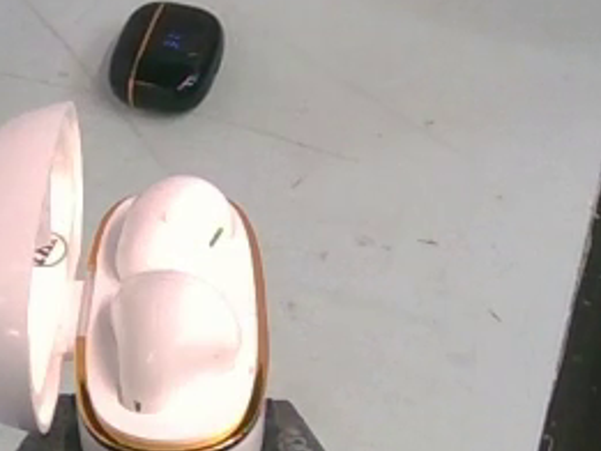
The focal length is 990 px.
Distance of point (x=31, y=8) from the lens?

0.459 metres.

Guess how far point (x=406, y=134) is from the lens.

0.423 metres.

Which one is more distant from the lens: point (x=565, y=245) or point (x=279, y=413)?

Point (x=565, y=245).

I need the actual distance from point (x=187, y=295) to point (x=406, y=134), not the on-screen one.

0.318 metres.

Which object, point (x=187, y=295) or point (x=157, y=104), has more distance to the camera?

Point (x=157, y=104).

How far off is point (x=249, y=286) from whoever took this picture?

0.125 metres.

